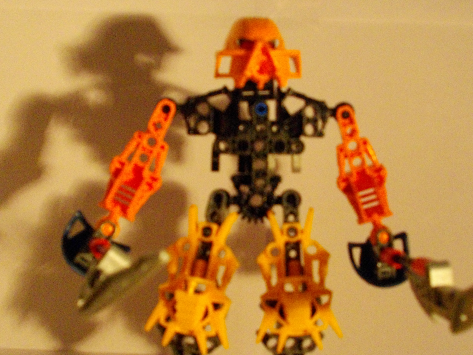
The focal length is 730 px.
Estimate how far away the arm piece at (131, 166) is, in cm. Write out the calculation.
Edge pixels: (170, 99), (104, 234)
Real span ~ 6.6 cm
Span in pixels = sqrt((170 - 104)**2 + (234 - 99)**2) = 150 px
Distance = focal length * real span / span in pixels = 730 * 6.6 / 150 = 32.1 cm
